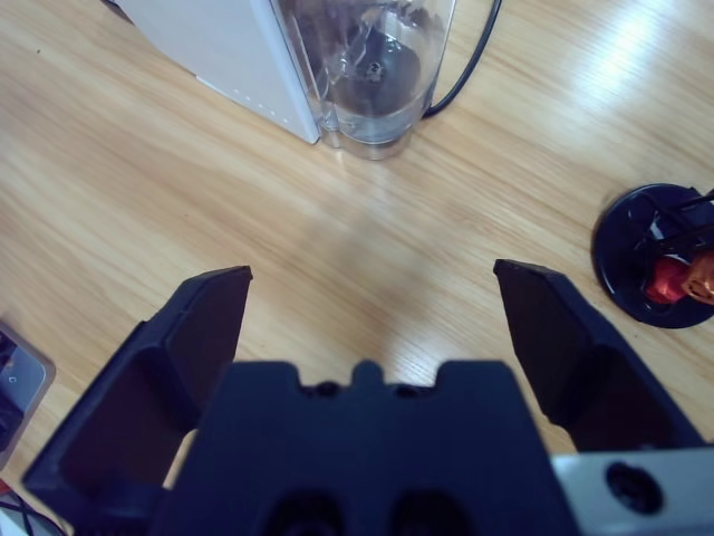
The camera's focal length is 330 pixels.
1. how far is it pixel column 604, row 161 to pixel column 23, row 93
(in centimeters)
About 52.4 cm, straight-line.
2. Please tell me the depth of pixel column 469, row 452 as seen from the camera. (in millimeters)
It's 44 mm away.
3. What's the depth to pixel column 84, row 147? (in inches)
11.4 in or so.
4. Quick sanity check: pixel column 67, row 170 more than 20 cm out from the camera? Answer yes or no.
Yes
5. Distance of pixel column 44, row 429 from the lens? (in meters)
Looks like 0.266 m.
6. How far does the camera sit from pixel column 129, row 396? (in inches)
Pixel column 129, row 396 sits about 2.6 in away.
